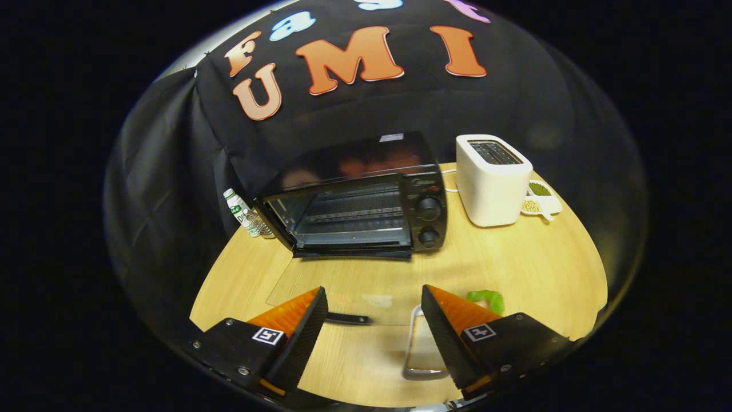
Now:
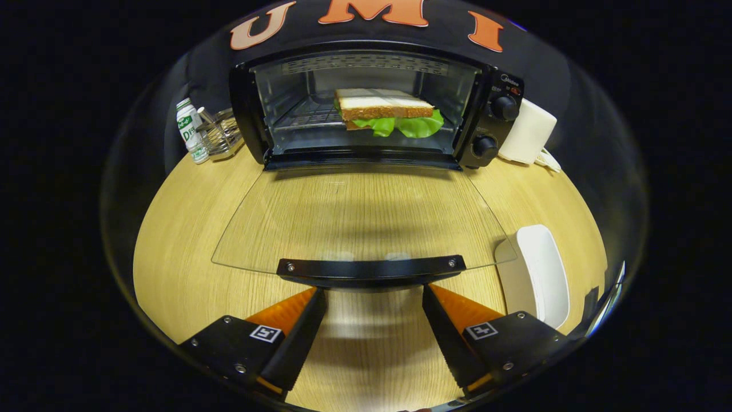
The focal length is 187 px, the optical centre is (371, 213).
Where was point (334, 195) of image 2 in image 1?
[331, 274]
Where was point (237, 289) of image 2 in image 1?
hidden
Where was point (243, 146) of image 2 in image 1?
hidden
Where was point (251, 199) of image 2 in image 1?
[288, 272]
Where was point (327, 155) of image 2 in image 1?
[326, 250]
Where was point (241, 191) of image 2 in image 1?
[282, 265]
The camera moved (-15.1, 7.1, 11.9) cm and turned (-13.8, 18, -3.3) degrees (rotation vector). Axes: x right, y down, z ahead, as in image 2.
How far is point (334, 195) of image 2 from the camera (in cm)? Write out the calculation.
In image 1: (331, 274)
Lens distortion: too large to triangulate
Estimated depth ≈ 20.8 cm
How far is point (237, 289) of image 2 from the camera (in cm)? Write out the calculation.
In image 1: hidden, so can't triangulate
Estimated depth ≈ 13.1 cm
